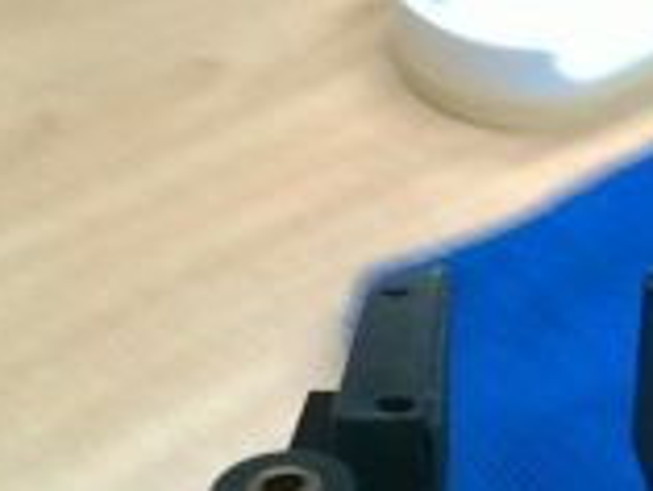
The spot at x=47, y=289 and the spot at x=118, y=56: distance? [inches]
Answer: 3.1
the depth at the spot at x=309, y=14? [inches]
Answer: 10.2
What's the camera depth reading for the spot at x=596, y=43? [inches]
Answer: 8.4
